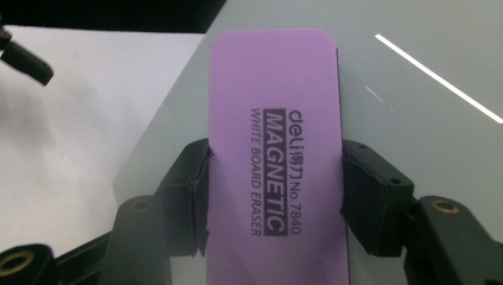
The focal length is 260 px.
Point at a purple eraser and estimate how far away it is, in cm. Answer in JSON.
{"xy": [277, 225], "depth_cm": 8.9}
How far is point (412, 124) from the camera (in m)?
0.115
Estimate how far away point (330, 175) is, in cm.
9.0
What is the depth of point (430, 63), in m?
0.113
